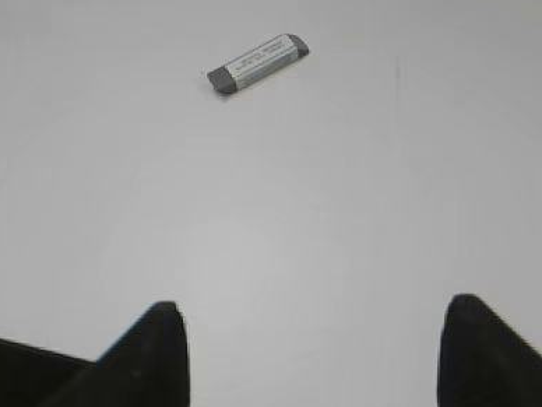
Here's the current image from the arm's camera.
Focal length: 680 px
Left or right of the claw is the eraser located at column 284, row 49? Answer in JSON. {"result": "left"}
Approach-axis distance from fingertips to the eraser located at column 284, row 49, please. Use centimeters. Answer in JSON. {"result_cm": 31.7}
